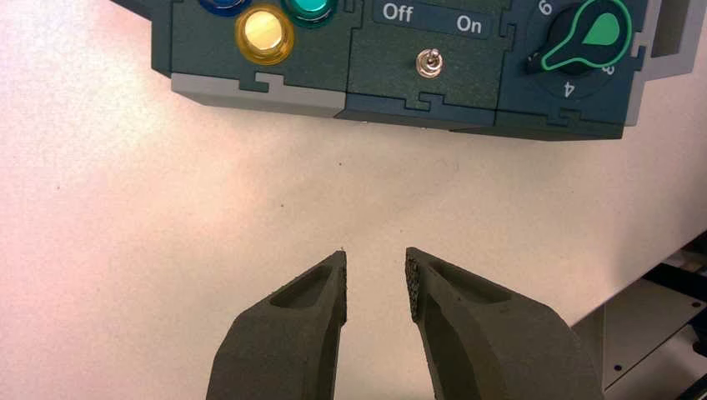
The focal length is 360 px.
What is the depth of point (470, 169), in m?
0.331
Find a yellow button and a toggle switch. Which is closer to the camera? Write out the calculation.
Yellow button: pixel (263, 31), depth ≈ 20.0 cm
Toggle switch: pixel (429, 62), depth ≈ 22.5 cm
Comparison: 20.0 < 22.5
Closer: yellow button
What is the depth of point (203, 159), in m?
0.291
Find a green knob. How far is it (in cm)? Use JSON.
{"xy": [588, 37], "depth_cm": 21.9}
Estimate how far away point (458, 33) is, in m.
0.226
